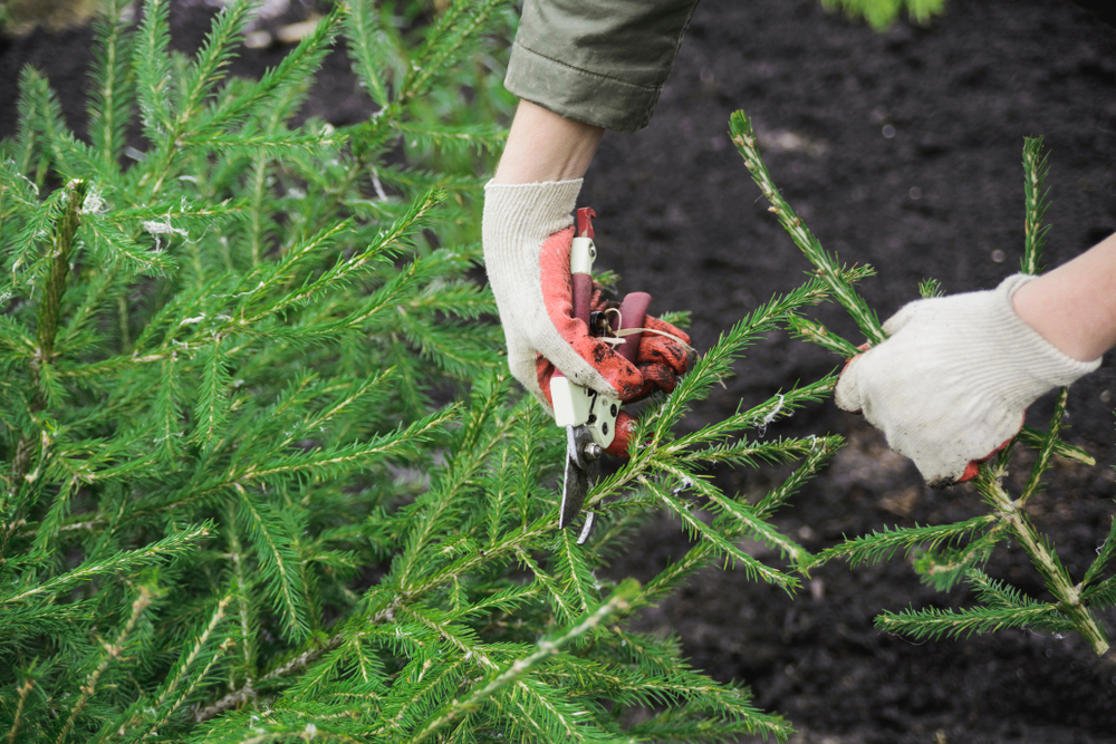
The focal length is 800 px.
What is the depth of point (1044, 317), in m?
0.448
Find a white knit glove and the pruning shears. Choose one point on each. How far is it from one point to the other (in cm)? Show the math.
White knit glove: at (955, 379), depth ≈ 46.4 cm
Pruning shears: at (580, 398), depth ≈ 49.8 cm
Difference across the image ≈ 21.6 cm
Depth difference = 49.8 - 46.4 = 3.4 cm
Straight-line distance = √(difference across the image² + depth difference²) = √(21.6² + 3.4²) = 21.9 cm
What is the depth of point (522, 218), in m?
0.537
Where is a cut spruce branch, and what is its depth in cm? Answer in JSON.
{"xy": [989, 482], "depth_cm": 48.0}
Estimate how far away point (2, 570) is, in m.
0.449
